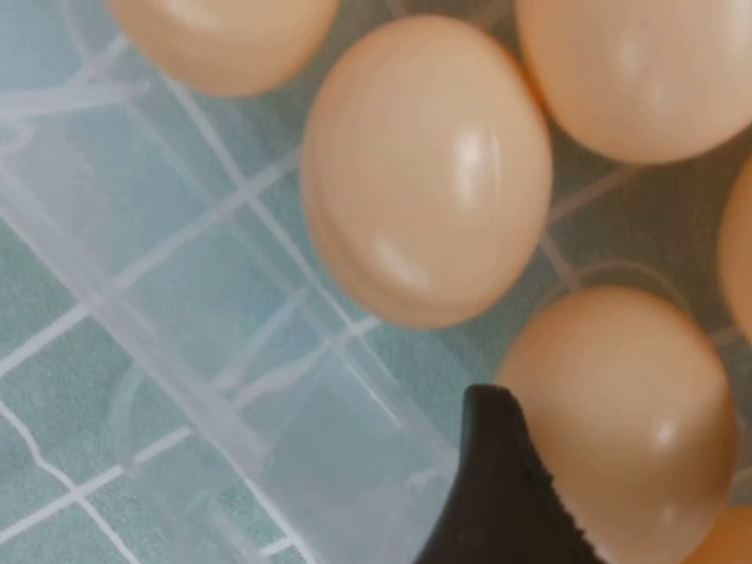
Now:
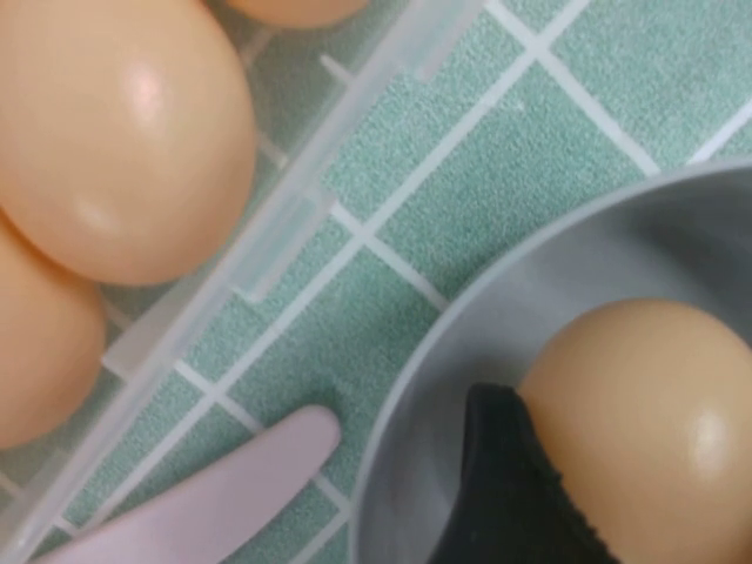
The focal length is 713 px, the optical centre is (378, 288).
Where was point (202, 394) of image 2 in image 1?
out of view
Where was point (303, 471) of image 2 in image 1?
out of view
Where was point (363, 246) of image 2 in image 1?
out of view
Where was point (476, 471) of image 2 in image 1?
on the gripper
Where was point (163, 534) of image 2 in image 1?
out of view
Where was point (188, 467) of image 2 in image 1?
out of view
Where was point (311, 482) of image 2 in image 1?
out of view
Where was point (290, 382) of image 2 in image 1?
out of view
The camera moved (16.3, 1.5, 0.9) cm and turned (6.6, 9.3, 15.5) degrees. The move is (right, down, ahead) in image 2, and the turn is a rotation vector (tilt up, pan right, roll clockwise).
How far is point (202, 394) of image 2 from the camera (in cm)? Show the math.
Same point in image 1: out of view, so can't triangulate
Depth by eye ≈ 16.6 cm
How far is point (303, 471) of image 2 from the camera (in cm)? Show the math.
Same point in image 1: out of view, so can't triangulate
Depth by eye ≈ 16.5 cm
